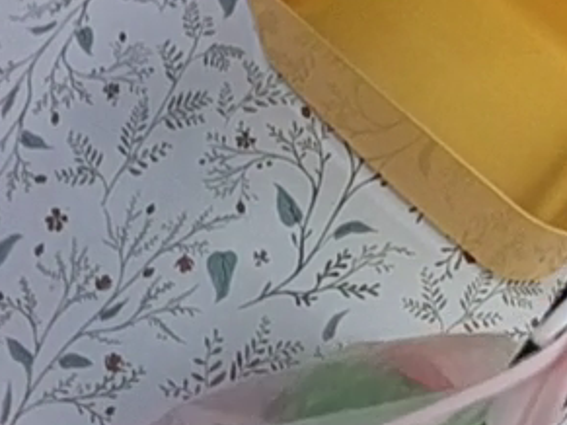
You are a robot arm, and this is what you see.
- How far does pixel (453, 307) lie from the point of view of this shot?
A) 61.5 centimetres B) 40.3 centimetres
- B) 40.3 centimetres
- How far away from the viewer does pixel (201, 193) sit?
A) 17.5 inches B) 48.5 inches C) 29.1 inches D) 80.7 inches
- A) 17.5 inches
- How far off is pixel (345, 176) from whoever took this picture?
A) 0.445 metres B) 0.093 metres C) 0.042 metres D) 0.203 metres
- A) 0.445 metres
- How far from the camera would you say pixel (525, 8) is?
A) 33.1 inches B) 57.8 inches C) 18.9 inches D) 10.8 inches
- C) 18.9 inches
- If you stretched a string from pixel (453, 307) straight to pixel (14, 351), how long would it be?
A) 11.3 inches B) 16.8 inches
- A) 11.3 inches
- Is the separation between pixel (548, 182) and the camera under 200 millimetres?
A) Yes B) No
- B) No
